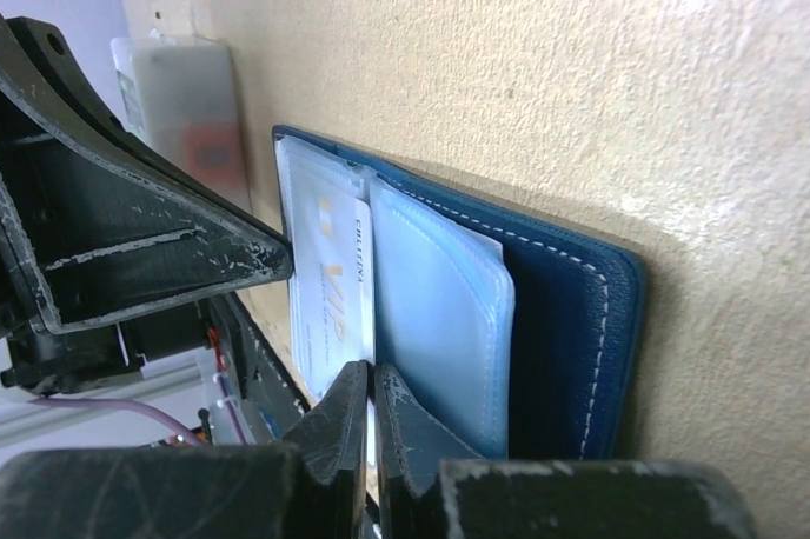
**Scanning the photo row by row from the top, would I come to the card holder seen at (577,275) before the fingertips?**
yes

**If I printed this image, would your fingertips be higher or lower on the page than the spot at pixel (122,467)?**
higher

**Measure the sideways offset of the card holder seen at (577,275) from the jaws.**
right 1.3 inches

